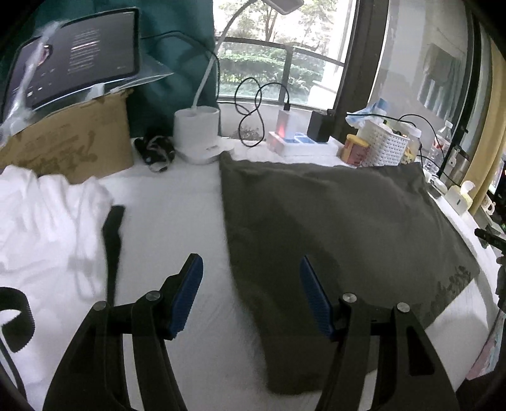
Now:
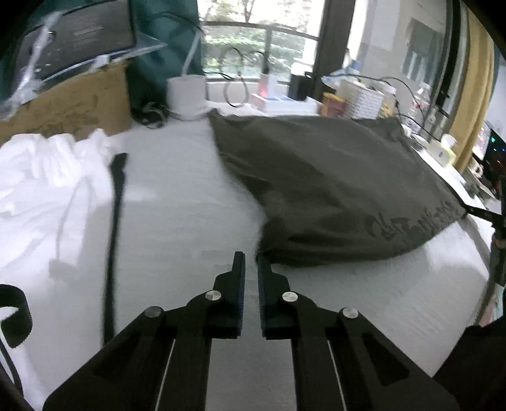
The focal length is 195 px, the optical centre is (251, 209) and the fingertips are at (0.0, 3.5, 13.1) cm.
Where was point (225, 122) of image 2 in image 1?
[234, 172]
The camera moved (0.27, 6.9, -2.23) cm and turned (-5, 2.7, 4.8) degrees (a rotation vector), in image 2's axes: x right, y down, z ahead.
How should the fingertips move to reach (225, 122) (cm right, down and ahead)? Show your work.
In image 1: (234, 172)
Lens distortion: too large to triangulate
Depth ≈ 29.9 cm
Right of the camera ≈ -4.5 cm
Down from the camera ≈ -14.5 cm
Offset = (right, down, depth) - fingertips = (-4.5, -14.5, 29.9) - (0.0, 3.5, 13.1) = (-4.5, -18.0, 16.8) cm
Between the fingers? no
